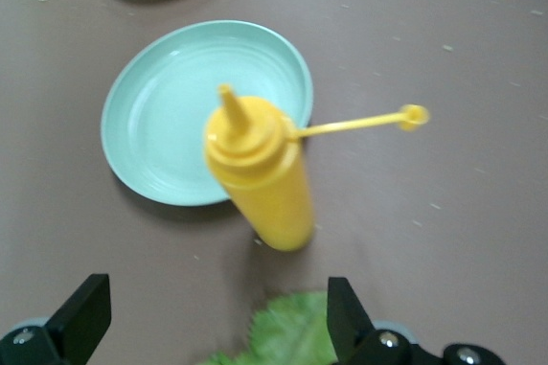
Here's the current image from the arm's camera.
Suppose the picture is rotated 270 degrees clockwise. Is the mint-green plate @ (162, 100) then in the top or bottom half?
Answer: bottom
To slide the mint-green plate @ (162, 100) to the nearest side edge of the photo, which way should it move, right or left?
Answer: left
Which sideways error, right or left from the camera's view, does the gripper have when the green lettuce leaf is the reference?
Answer: left
In a depth map coloured red for near and blue for far, would the green lettuce leaf be bluer than the bottle @ (254, 157)?
Answer: yes
